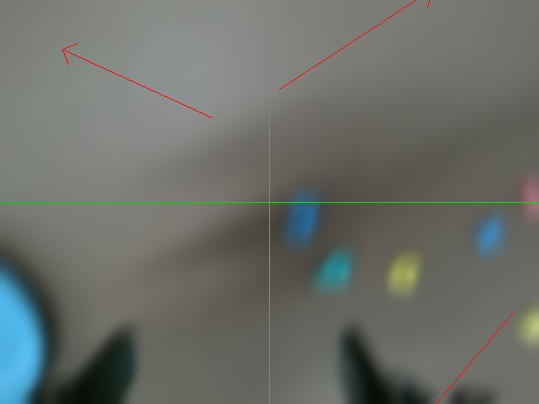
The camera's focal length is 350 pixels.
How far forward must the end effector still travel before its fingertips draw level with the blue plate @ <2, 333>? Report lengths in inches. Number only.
5.4
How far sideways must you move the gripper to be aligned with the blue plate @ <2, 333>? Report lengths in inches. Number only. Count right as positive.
-8.7
